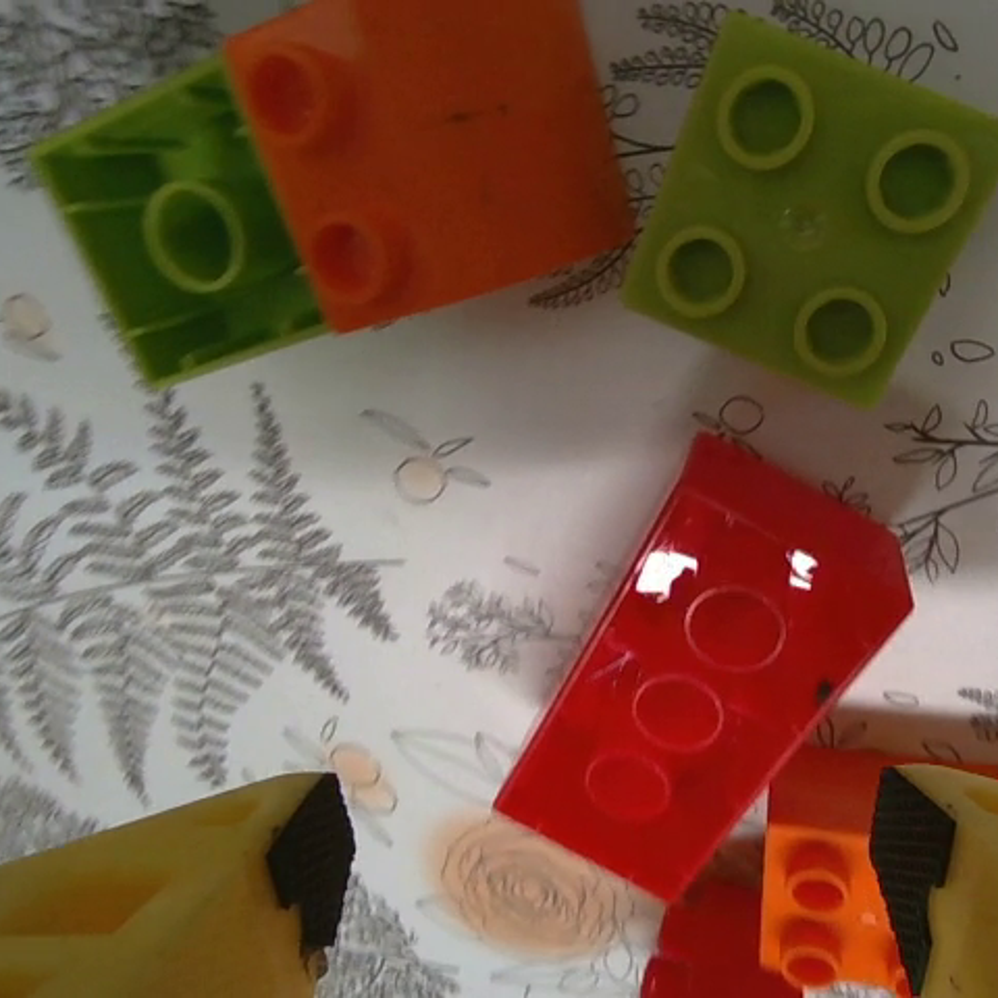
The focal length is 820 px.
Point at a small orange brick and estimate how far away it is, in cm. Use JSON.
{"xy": [824, 915], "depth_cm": 11.8}
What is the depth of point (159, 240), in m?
0.099
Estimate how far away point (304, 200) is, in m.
0.086
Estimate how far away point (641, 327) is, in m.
0.112
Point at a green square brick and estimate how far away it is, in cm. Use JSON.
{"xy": [824, 204], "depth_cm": 8.3}
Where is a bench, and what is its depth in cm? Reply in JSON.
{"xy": [204, 522], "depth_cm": 14.4}
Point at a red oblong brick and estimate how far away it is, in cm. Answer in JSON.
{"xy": [705, 662], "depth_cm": 10.5}
